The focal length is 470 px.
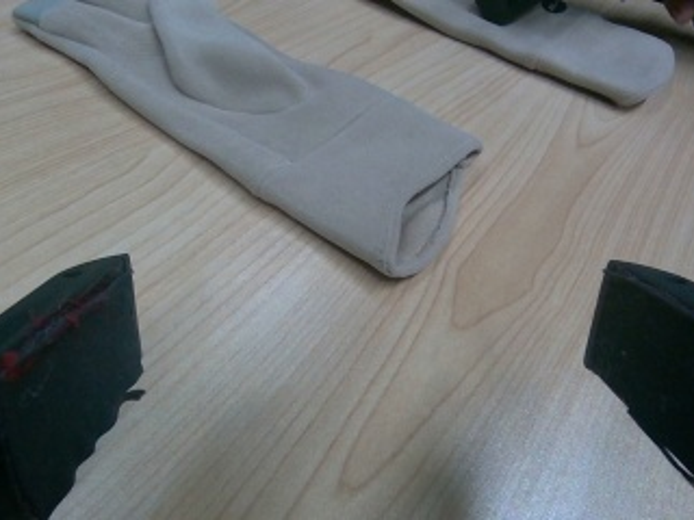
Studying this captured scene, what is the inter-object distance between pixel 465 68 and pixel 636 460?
20.6 centimetres

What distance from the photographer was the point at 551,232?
17.9 centimetres

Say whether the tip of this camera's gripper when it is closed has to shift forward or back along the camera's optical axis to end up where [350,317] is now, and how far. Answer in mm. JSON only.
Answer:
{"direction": "forward", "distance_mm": 28}

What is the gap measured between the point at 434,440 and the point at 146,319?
86mm

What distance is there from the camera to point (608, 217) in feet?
0.62

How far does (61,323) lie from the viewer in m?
0.06

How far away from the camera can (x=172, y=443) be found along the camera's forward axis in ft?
0.36

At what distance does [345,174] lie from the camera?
182mm

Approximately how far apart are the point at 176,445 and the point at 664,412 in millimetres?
99

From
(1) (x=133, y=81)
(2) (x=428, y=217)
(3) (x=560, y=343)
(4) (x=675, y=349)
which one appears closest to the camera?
(4) (x=675, y=349)

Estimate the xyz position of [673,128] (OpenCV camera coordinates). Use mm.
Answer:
(161, -65, 241)

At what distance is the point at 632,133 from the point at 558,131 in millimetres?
38

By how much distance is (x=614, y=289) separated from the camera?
0.09 meters

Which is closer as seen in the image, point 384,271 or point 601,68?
point 384,271

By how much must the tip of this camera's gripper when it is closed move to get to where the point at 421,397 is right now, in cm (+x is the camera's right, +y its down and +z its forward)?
(1.7, 3.0, 1.4)

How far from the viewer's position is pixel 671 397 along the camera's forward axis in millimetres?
75

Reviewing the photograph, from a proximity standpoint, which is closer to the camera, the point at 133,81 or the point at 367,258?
the point at 367,258

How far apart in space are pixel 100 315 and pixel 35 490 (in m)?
0.03

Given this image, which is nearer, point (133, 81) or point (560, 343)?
point (560, 343)

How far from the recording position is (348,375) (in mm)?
130

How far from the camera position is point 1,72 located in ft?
0.67

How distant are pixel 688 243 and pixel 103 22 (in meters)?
0.28

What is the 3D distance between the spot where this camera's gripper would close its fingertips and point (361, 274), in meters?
0.04

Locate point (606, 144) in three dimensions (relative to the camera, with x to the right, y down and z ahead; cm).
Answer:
(12.0, -5.4, 22.5)

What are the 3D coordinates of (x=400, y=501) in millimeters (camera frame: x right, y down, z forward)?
(12, 56, 110)

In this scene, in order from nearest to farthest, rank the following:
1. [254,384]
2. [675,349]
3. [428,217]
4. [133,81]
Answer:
[675,349] → [254,384] → [428,217] → [133,81]

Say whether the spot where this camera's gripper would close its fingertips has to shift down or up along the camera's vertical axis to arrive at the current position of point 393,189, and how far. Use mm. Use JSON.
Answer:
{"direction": "up", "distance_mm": 34}
